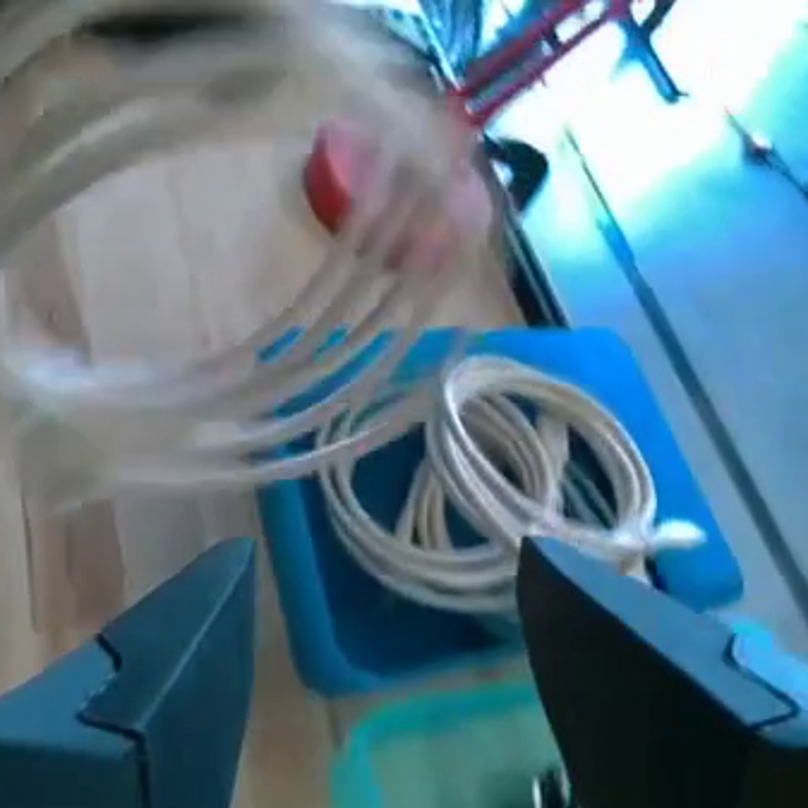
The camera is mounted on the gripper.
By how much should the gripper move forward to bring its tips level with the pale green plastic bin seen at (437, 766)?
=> 8.3 inches
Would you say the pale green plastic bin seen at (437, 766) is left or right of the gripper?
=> Right
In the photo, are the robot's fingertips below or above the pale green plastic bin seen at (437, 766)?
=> Above
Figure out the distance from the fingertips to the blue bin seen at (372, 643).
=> 11.8 inches
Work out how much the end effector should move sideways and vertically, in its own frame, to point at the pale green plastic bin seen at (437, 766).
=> 1.8 inches right; 9.4 inches down
